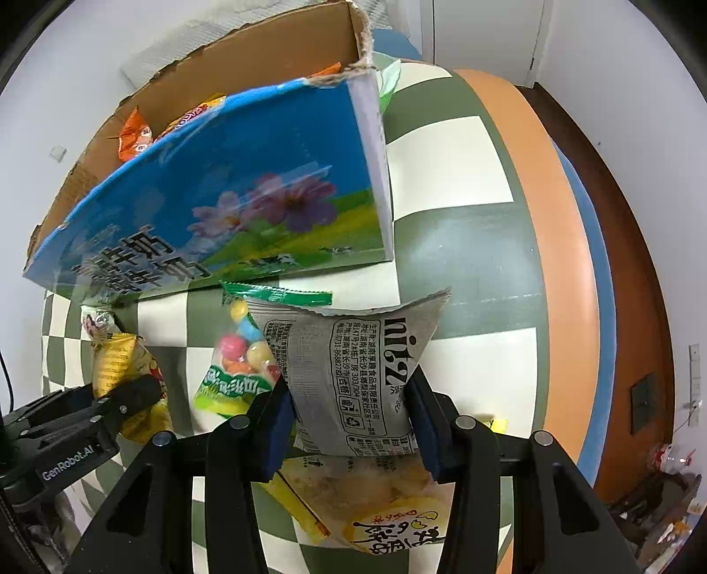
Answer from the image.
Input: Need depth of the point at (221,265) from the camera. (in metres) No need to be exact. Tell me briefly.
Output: The distance between the lens and the point at (221,265) is 0.14m.
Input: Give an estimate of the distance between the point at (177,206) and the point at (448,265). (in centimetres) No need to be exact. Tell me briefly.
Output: distance from the point at (177,206) to the point at (448,265) is roughly 13cm
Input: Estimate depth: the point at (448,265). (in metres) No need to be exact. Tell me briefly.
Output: From the lens, the point at (448,265) is about 0.14m away.
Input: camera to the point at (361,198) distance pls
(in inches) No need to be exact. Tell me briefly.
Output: The distance from the camera to the point at (361,198) is 4in.
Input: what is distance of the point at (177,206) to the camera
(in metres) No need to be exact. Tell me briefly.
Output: The point at (177,206) is at a depth of 0.09m.
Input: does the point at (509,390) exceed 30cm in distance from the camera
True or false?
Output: false
